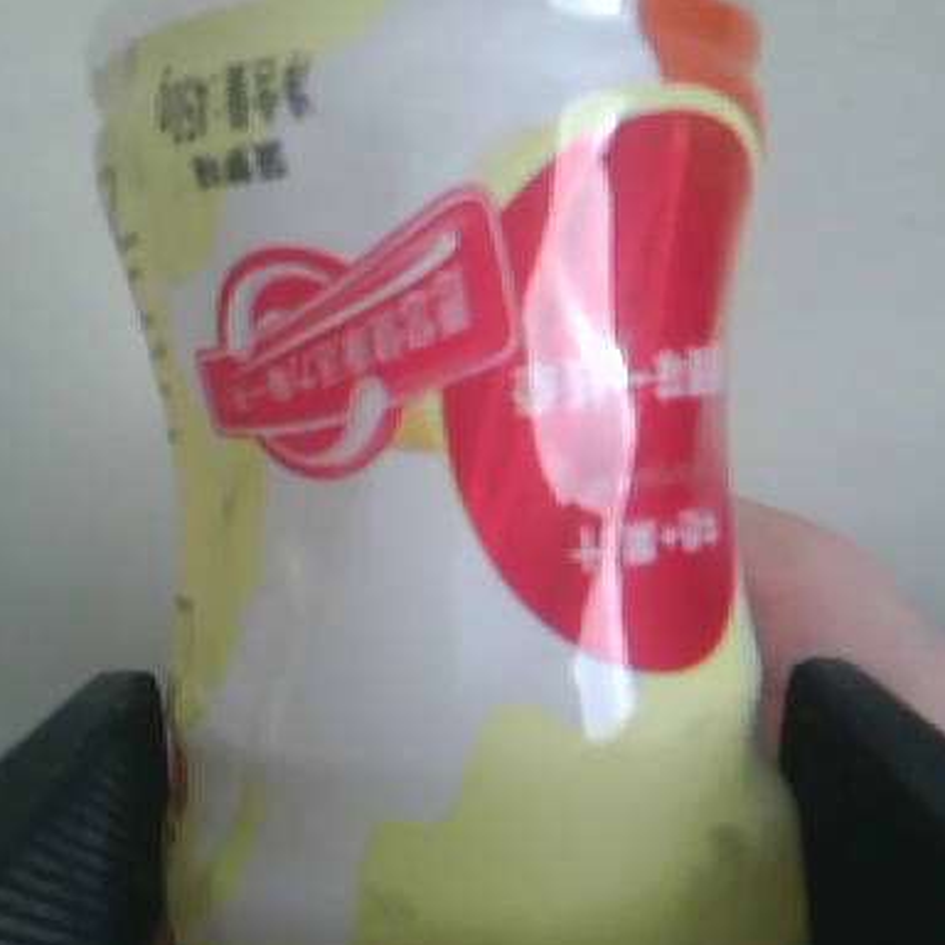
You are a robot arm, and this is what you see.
delta to the bottle (gripper frame) = 0.3 cm to the left, 6.2 cm up, 1.3 cm back
